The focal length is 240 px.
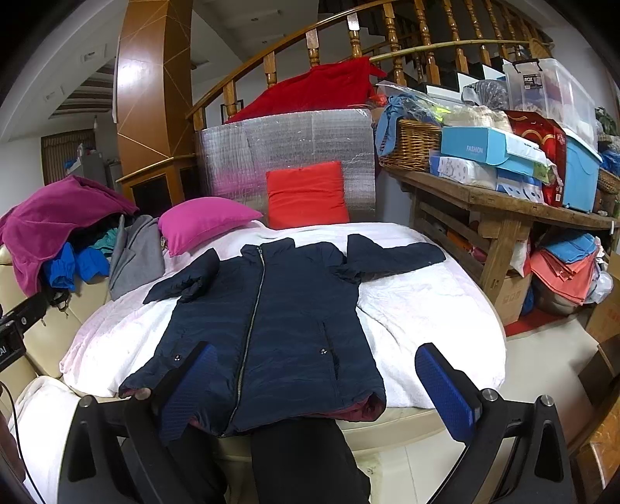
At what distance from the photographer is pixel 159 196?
104.8 cm

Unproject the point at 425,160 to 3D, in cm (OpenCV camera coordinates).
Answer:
(43.8, -44.6, 78.9)

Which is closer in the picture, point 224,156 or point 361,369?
point 361,369

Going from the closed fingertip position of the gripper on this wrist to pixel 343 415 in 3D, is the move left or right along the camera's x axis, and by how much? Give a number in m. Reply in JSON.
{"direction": "right", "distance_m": 0.037}

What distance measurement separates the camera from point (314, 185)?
1.158 meters

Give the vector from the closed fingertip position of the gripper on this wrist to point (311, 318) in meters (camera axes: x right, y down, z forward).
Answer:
(-0.007, 0.057, 0.361)

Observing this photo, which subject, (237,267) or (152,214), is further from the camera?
(152,214)

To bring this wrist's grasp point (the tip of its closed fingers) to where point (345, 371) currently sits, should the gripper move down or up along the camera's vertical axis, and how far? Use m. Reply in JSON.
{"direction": "down", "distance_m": 0.121}

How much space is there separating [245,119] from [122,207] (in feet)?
2.567

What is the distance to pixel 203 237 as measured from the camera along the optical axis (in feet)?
2.716

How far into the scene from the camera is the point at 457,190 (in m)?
0.564

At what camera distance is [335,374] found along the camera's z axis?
353 millimetres

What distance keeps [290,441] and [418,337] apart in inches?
12.16

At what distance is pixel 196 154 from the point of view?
1141 millimetres

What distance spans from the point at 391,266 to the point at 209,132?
1190mm

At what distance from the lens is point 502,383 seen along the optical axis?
35.2 cm

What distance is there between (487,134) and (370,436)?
80.2 centimetres

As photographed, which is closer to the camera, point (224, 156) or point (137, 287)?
point (137, 287)

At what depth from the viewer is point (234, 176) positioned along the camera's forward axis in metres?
1.228

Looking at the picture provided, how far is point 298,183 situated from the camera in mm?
1172

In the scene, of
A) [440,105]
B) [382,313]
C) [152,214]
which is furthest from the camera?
[152,214]

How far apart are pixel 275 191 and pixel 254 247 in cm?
57.1

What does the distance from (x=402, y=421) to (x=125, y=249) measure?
110.8 cm

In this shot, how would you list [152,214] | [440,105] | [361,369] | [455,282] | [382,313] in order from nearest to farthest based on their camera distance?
[361,369], [382,313], [455,282], [440,105], [152,214]

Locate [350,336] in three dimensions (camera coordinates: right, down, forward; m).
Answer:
(0.068, 0.118, 0.436)

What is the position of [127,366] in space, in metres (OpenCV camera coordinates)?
(-0.437, 0.217, 0.398)

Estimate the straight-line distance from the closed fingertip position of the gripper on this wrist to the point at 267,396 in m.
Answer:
0.251
